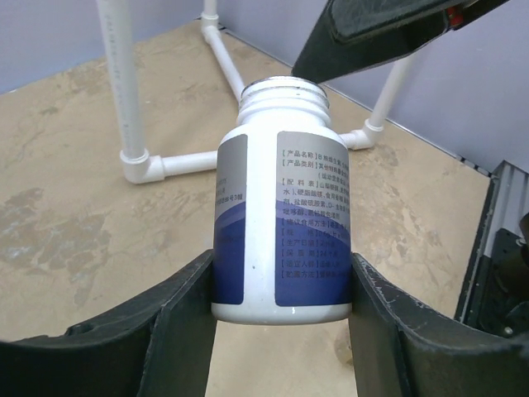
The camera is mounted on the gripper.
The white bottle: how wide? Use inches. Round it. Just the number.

2

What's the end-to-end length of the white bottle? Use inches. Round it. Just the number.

3

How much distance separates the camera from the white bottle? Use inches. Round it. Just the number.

4

